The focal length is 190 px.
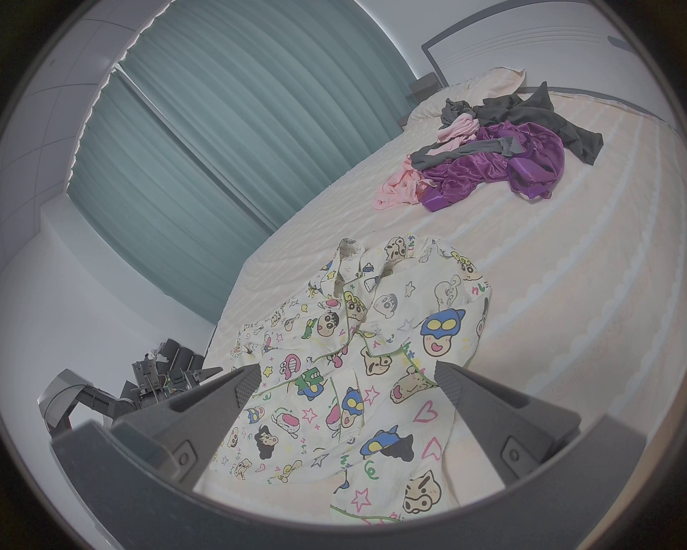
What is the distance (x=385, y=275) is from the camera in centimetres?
31.0

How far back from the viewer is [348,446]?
0.161 meters

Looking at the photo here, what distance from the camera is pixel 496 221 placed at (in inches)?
9.20

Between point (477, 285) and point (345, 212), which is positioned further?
point (345, 212)

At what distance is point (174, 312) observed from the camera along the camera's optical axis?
1.714 m

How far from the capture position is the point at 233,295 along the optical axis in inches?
38.16

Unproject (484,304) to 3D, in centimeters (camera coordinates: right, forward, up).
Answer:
(15.7, 17.4, -3.2)

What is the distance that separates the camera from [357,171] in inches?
36.92

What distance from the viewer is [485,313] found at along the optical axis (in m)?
0.176

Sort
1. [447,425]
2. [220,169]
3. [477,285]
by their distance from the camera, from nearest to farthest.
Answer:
[447,425] < [477,285] < [220,169]

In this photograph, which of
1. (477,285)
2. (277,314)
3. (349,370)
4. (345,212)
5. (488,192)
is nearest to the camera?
(477,285)

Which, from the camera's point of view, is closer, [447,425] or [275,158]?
[447,425]

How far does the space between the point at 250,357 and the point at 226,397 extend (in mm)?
439

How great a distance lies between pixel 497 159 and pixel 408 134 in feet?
2.714

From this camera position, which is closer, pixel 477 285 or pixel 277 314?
pixel 477 285

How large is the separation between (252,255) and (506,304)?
4.768ft

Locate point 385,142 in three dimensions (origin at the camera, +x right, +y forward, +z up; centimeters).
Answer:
(35.2, 130.0, 108.9)

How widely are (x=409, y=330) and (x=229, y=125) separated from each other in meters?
1.715

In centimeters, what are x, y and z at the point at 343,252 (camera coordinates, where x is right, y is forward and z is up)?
(0.1, 37.0, 4.6)

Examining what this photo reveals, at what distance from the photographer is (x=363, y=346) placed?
0.252m

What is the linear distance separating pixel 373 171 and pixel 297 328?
2.392 feet

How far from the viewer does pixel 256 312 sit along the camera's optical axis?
0.588 m

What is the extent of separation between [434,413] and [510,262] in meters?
0.203
